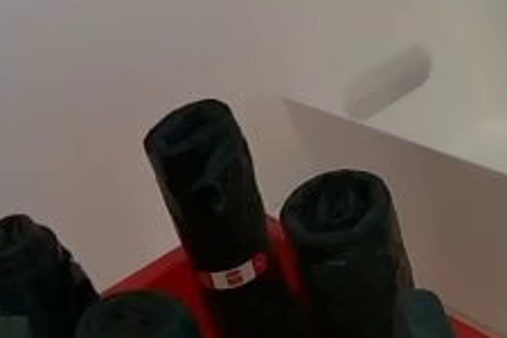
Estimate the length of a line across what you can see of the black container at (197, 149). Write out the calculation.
Real size: about 3.7 cm
Edge pixels: (195, 269), (269, 241)
Size in the image = sqrt((269 - 195)^2 + (269 - 241)^2) = 79 px
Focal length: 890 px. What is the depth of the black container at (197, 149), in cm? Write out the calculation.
Distance from the camera = focal length * real size / size in the image = 890 * 3.7 / 79 = 41.7 cm
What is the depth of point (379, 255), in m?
0.305
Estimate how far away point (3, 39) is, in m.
0.514
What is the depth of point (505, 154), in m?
0.597
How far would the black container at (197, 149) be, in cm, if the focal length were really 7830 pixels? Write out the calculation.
Distance from the camera = focal length * real size / size in the image = 7830 * 3.7 / 79 = 366.7 cm
